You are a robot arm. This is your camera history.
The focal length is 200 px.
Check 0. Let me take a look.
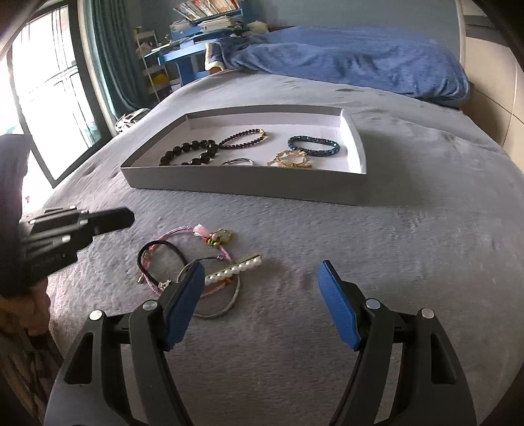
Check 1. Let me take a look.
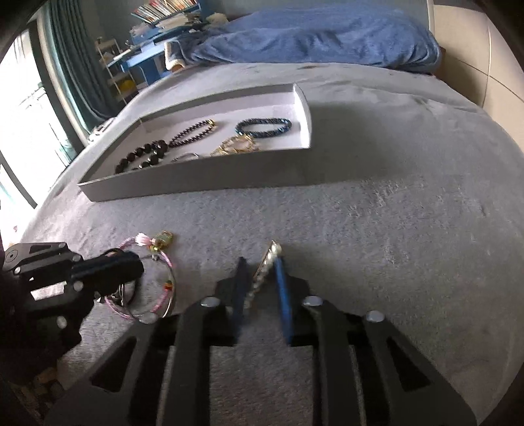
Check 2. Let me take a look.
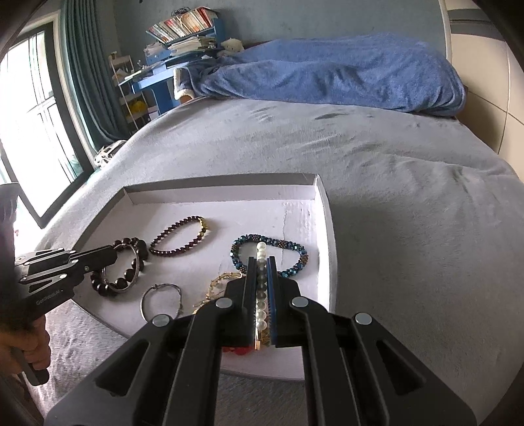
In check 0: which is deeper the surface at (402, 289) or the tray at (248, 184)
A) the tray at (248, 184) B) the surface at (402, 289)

A)

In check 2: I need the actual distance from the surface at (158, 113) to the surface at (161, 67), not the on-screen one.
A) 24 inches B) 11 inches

A)

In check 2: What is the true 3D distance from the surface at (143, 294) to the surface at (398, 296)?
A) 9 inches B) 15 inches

A)

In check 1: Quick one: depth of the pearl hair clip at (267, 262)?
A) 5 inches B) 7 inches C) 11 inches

A)

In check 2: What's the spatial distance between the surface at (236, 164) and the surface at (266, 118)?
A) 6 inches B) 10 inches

B)

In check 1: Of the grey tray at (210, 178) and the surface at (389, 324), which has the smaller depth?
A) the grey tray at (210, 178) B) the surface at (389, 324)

B)

